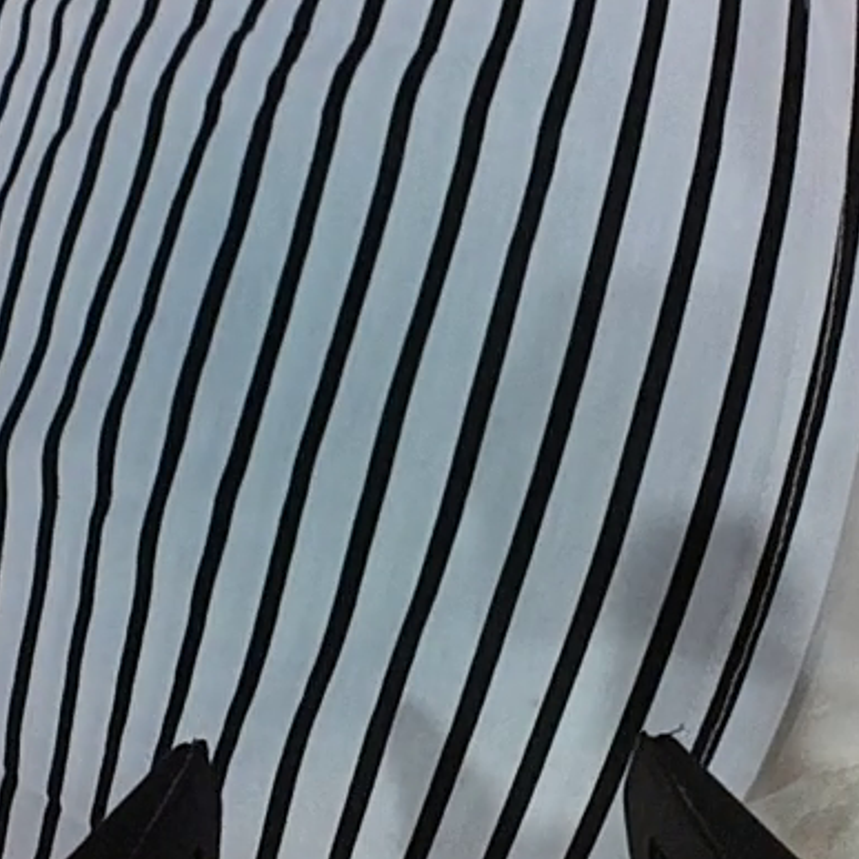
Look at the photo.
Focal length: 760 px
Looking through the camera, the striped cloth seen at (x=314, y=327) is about 18.6cm away.
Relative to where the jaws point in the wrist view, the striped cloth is 2.4cm up.
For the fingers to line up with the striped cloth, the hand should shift 2.5cm to the left.
